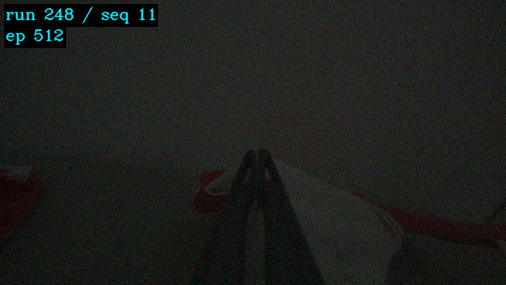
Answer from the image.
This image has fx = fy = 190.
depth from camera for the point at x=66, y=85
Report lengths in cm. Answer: That's 37.9cm.
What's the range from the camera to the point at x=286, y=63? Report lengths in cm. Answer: 44.3cm or so.
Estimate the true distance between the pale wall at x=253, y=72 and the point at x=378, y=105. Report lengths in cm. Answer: It's about 37.2cm.
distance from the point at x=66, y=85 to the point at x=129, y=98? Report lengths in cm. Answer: Looks like 12.5cm.
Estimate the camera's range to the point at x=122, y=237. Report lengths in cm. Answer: The camera is 20.3cm from the point at x=122, y=237.
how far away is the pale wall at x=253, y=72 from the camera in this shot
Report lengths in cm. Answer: The depth is 43.9cm.
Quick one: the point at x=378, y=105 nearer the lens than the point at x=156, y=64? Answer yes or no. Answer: No.
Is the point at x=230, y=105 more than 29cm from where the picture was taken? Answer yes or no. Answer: Yes.
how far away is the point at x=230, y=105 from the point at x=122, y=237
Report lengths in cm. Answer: 34.4cm or so.
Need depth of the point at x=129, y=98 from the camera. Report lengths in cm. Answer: 41.5cm.
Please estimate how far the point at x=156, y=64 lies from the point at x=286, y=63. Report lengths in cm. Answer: I get 28.6cm.
